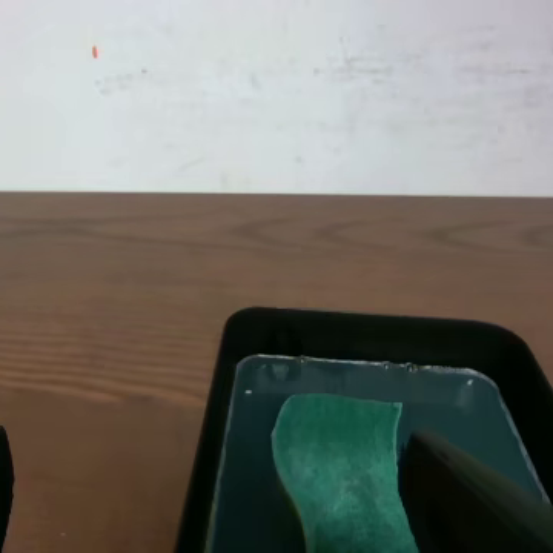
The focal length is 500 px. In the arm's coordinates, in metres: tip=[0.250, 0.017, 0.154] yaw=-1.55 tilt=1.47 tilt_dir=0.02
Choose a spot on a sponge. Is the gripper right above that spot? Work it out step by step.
Sponge: at (341, 460)
Going straight down, the gripper lands: below the picture
Error right in the picture: about 0.065 m
Error up in the picture: about 0.101 m
Picture right, in the arm's axes = (cos(yaw), sin(yaw)) = (cos(-1.55), sin(-1.55)) = (0.021, -1.000)
Picture up, in the arm's axes = (-sin(yaw), cos(yaw)) = (1.000, 0.021)
Move = error right * picture right + error up * picture up = 0.065 * (0.021, -1.000) + 0.101 * (1.000, 0.021) = (0.102, -0.063) m
New position = tip + move = (0.250, 0.017) + (0.102, -0.063) = (0.352, -0.046) m
Length of the move = sqrt(0.102^2 + (-0.063)^2) = 0.120 m
Lined up (within 0.02 m)? 0.120 >= 0.02, so no
